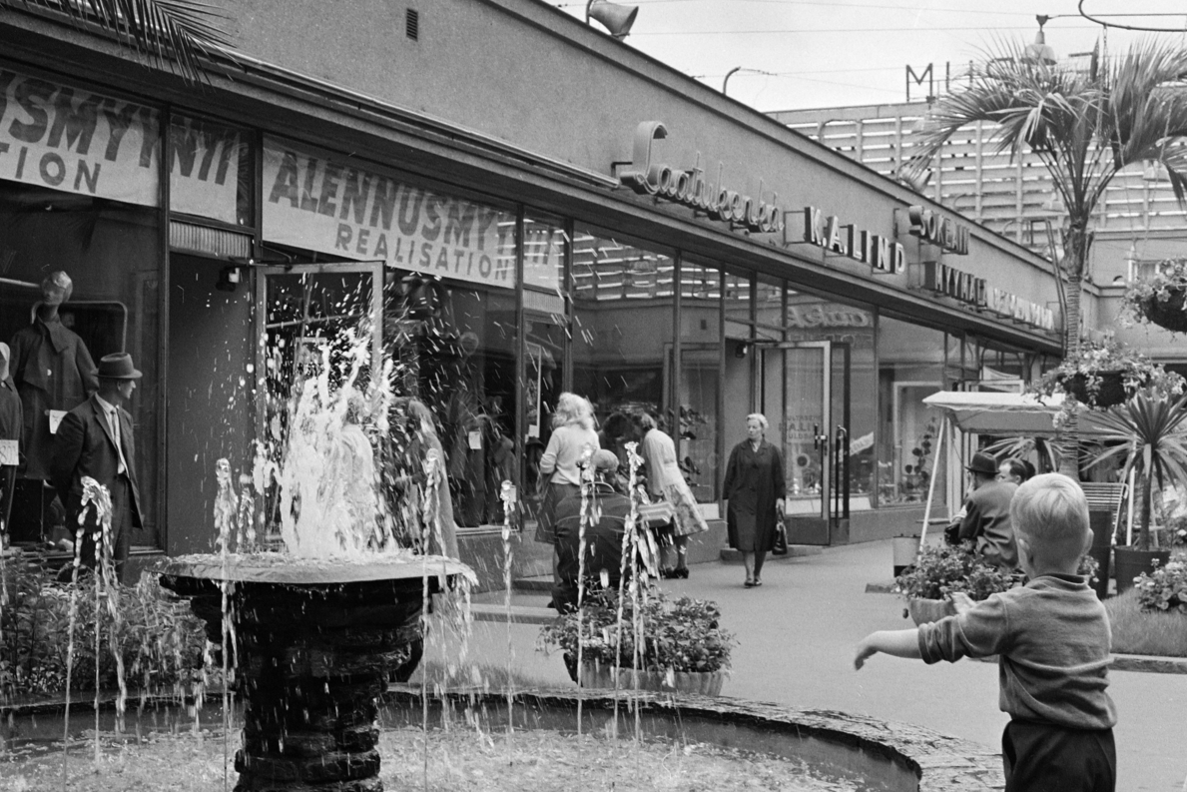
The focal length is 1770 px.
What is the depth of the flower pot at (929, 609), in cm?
1407.0
